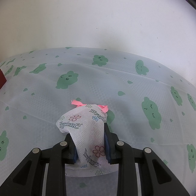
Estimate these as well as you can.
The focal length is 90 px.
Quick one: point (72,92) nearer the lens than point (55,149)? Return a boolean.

False

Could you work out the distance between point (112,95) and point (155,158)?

124 mm.

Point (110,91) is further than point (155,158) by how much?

118 mm.

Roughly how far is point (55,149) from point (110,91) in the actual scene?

134 mm.

